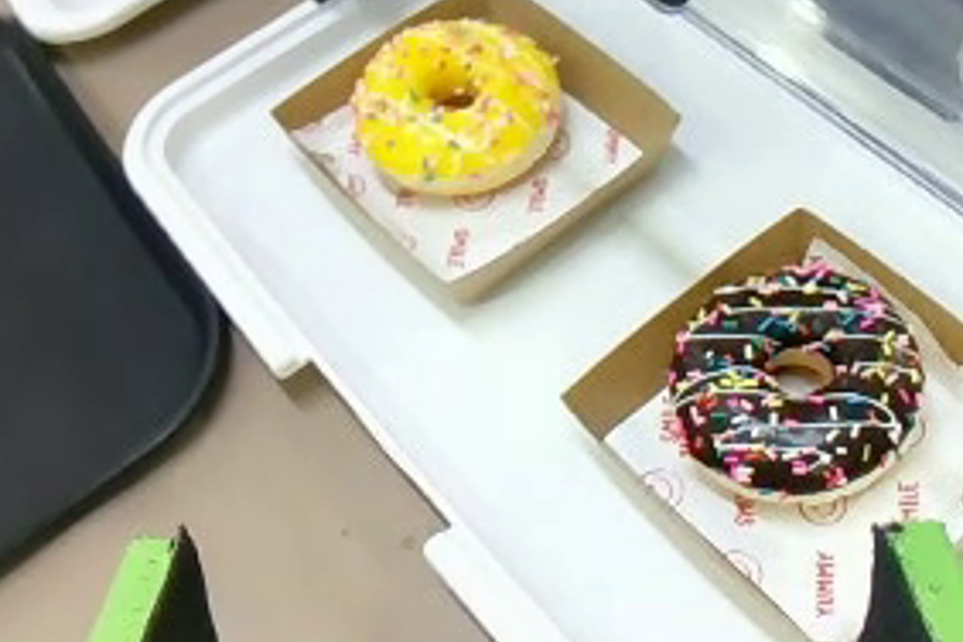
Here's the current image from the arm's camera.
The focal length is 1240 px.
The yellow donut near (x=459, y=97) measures 9.2 cm across.
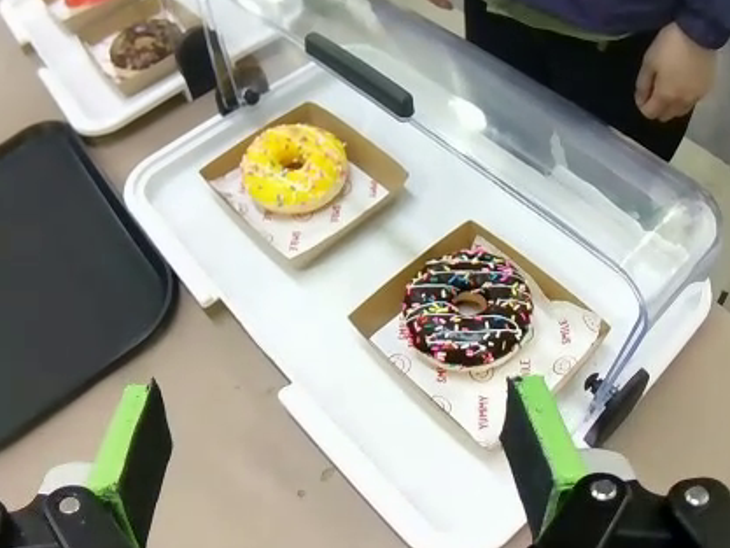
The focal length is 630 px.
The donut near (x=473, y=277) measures 9.1 cm across.
